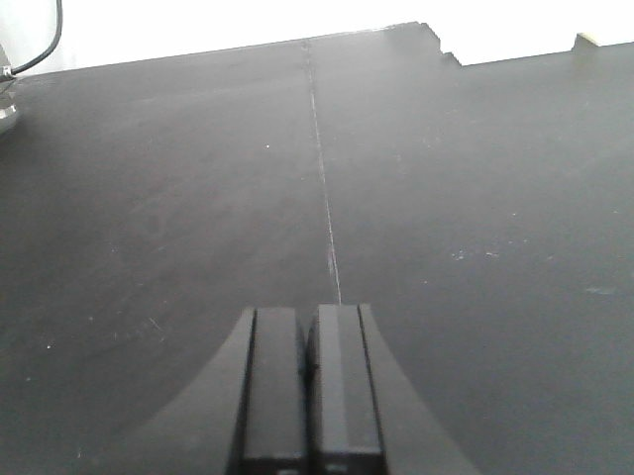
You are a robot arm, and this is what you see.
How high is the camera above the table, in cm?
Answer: Around 21.9 cm.
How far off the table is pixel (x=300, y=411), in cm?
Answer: Around 14.6 cm.
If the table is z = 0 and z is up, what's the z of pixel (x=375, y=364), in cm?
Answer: Around 14.3 cm.
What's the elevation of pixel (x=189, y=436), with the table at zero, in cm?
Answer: Around 15.5 cm.
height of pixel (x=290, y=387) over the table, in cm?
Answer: Around 14.5 cm.
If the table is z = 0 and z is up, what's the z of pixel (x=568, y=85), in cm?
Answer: Around 0.0 cm.
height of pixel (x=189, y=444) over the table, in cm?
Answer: Around 15.6 cm.
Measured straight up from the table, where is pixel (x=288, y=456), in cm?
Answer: Around 14.9 cm.
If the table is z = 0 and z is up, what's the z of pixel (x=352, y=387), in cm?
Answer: Around 14.5 cm.
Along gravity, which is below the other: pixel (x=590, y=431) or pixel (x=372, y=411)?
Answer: Pixel (x=590, y=431).
